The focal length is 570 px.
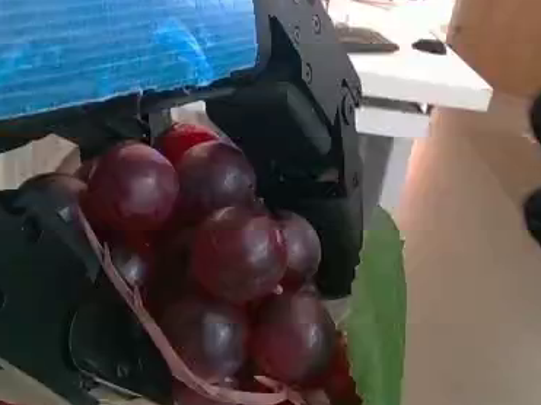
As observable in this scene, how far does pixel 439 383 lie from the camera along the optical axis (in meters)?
1.58

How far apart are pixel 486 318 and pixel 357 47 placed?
3.367 ft

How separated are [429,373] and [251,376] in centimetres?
162.8

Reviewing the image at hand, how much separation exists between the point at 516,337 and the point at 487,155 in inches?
62.56

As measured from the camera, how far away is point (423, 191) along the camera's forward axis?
2.64m

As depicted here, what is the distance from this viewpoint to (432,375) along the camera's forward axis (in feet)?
5.26

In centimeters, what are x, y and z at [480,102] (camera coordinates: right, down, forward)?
(44.8, -21.3, 121.8)

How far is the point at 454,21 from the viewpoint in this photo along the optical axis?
13.682ft

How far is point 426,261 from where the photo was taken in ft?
6.96

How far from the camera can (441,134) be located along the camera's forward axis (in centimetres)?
334.4

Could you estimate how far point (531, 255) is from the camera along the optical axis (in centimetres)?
224.2

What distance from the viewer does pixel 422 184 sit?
8.856 ft

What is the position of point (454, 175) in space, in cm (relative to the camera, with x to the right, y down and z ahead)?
(91.5, -13.5, 285.6)

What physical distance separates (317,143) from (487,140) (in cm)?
346.9

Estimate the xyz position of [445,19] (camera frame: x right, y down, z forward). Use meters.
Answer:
(1.268, -1.327, 4.113)

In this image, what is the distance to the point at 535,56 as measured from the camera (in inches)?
146.53

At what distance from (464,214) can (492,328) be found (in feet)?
2.51
